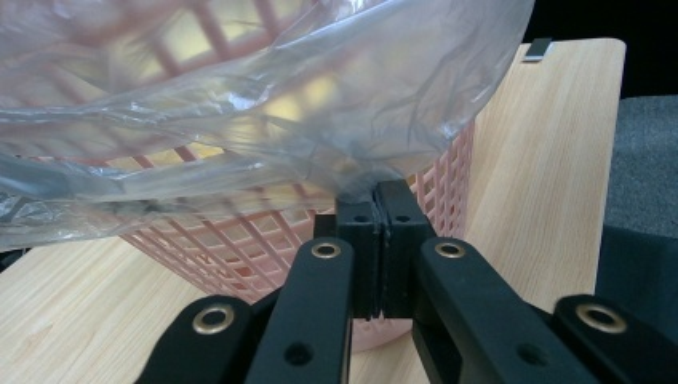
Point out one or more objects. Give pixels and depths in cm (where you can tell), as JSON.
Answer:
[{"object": "basket", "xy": [239, 240], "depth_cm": 14.1}, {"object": "clear bag", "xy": [352, 136]}]

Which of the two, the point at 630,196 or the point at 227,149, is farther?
the point at 630,196

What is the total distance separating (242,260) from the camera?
0.151 meters

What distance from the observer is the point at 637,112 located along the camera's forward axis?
1213 millimetres

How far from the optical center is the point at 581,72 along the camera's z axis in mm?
368

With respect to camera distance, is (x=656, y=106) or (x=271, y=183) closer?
(x=271, y=183)

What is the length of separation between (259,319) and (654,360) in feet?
0.204

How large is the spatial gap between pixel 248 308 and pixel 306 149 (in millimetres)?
48

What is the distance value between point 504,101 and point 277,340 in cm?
39.0

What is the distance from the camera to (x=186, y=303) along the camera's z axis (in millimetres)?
303

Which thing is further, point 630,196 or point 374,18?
point 630,196

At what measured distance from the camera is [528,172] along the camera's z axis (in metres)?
0.293

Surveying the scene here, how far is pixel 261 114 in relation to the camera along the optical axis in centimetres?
9.0

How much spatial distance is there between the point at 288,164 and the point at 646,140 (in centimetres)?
145.7

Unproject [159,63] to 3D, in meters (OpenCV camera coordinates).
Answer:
(-0.042, -0.030, 0.081)

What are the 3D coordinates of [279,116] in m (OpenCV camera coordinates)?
(-0.015, -0.020, 0.091)

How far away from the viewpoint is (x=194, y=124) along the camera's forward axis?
8.8 centimetres

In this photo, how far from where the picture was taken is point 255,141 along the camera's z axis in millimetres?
93
